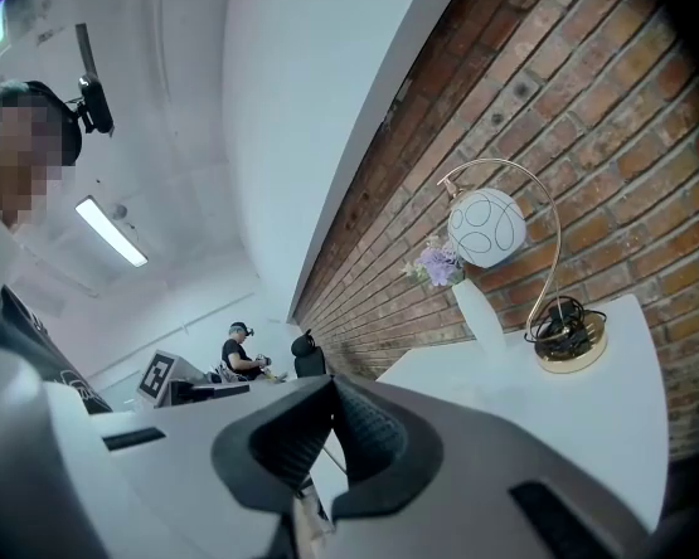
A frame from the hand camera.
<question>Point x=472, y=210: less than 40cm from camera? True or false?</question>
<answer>True</answer>
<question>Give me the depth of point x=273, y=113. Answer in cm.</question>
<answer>65.8cm</answer>
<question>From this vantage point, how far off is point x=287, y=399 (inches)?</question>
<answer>2.9in</answer>
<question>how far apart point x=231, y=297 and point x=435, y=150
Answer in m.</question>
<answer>3.259m</answer>
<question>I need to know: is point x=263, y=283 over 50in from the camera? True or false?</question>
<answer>True</answer>
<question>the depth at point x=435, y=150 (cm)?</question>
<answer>42.8cm</answer>
